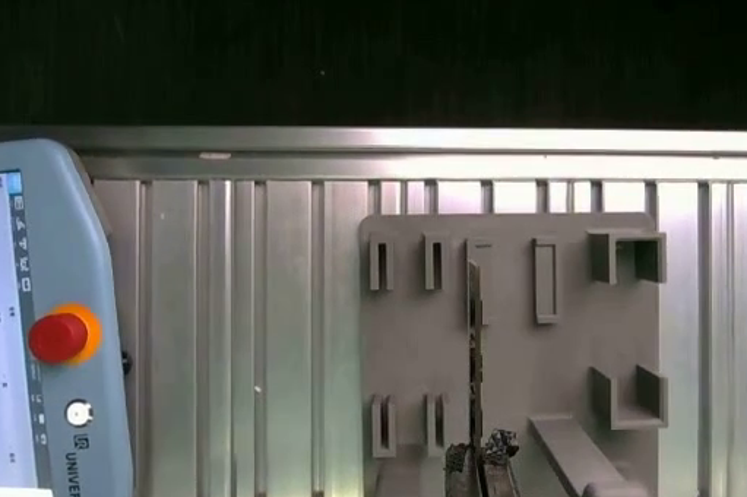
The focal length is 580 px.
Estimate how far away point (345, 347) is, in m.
0.405
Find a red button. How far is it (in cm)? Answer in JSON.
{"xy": [59, 335], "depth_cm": 33.7}
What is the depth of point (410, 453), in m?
0.402
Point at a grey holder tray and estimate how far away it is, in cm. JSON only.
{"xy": [569, 293], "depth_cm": 40.6}
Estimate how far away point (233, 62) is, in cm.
119.4
